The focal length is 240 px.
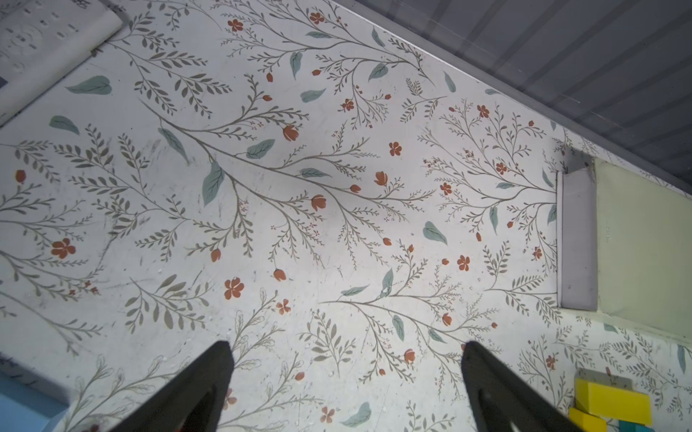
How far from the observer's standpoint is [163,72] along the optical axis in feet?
0.761

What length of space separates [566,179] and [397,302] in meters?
0.284

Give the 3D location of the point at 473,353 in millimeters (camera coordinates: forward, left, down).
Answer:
(88, -46, 47)

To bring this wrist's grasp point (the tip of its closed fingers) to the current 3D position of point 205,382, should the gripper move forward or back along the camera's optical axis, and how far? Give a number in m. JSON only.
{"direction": "back", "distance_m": 0.017}

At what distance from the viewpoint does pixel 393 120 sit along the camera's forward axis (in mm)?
285

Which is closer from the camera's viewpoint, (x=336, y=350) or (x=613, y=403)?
(x=336, y=350)

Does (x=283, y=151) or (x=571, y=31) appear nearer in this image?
(x=283, y=151)

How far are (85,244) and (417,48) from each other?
395mm

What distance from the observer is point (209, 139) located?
23.0 cm

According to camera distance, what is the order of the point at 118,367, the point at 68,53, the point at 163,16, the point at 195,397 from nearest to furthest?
1. the point at 195,397
2. the point at 118,367
3. the point at 68,53
4. the point at 163,16

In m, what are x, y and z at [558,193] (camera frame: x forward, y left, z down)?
(0.323, -0.283, -0.028)

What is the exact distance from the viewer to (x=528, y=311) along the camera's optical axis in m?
0.276

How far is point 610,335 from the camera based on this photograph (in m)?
0.297

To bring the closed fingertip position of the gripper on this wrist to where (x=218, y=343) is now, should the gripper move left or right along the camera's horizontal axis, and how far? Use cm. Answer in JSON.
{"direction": "left", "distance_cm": 4.7}

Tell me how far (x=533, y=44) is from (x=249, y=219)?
0.411 m

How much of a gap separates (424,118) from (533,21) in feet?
0.577

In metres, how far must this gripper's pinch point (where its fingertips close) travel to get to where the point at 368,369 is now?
0.152

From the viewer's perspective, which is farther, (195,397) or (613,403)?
(613,403)

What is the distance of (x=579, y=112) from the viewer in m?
0.381

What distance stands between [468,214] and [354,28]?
0.829 feet

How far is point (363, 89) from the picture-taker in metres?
0.284

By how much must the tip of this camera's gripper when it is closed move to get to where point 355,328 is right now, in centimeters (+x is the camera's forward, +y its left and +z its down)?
(13.1, -0.9, 4.8)

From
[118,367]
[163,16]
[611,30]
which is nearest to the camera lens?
[118,367]

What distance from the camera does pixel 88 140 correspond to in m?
0.205

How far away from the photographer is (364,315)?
0.231 meters

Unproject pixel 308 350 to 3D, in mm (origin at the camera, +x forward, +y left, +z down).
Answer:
(213, 33, 111)

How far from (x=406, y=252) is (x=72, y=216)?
0.289 metres
